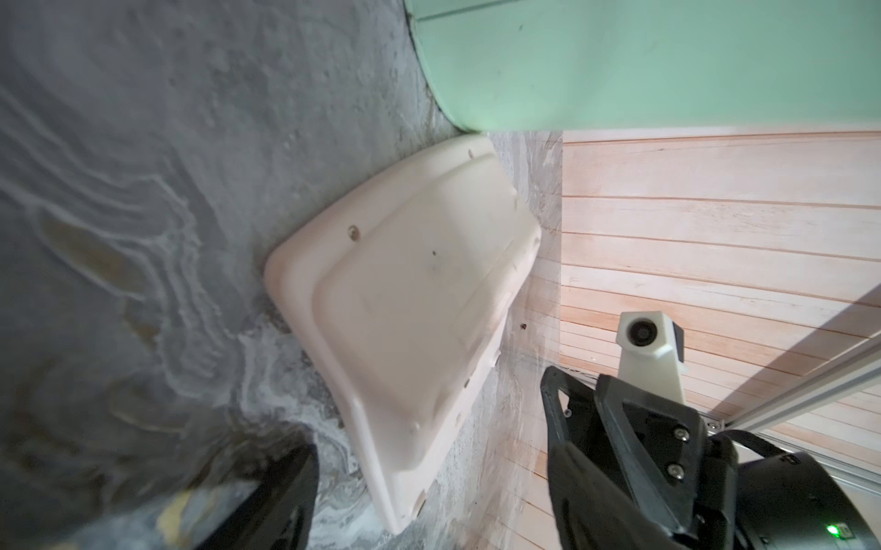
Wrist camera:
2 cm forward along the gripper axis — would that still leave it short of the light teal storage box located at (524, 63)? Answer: yes
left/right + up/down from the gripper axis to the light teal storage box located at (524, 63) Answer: right 2.6 cm; up 10.0 cm
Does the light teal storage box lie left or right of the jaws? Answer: right
